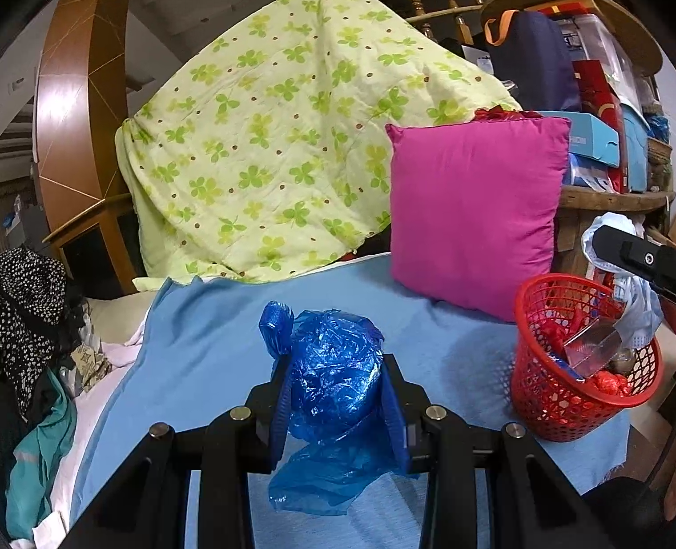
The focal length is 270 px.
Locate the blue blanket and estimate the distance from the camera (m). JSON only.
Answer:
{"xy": [210, 342], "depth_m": 0.558}

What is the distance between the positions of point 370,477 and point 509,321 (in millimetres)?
454

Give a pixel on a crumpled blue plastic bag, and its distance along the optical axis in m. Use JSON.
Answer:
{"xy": [335, 378], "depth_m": 0.101}

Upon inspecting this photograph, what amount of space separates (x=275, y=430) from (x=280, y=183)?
1027 millimetres

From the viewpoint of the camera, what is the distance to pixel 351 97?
733 millimetres

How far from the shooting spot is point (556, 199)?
30.9 cm

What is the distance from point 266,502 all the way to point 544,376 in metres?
0.34

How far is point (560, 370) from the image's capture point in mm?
177

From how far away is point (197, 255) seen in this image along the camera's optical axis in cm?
94.5

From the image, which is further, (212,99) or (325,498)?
(212,99)

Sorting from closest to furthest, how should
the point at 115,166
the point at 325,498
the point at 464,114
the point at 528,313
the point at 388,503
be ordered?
the point at 325,498 → the point at 388,503 → the point at 528,313 → the point at 464,114 → the point at 115,166

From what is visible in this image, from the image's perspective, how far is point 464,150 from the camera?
1.314ft

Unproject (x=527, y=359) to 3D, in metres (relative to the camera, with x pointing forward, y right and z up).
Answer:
(0.236, 0.209, -0.089)

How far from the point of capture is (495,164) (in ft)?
1.18

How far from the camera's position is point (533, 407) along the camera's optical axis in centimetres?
23.3

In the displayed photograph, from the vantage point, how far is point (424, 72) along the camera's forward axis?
0.58 metres

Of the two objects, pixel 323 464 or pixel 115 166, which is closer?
pixel 323 464

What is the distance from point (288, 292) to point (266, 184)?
49.6 centimetres

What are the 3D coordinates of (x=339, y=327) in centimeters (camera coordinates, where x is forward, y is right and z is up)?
(11.9, 0.1, -2.3)
